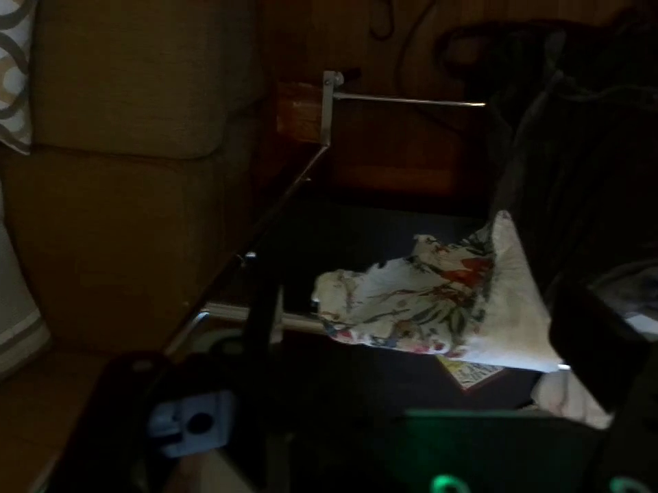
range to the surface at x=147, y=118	93.4 cm
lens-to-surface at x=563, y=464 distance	8.5 cm
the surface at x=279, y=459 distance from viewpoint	9.7 cm
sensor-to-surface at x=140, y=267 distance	108.1 cm
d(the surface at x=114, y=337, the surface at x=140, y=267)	23.0 cm
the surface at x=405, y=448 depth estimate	7.7 cm
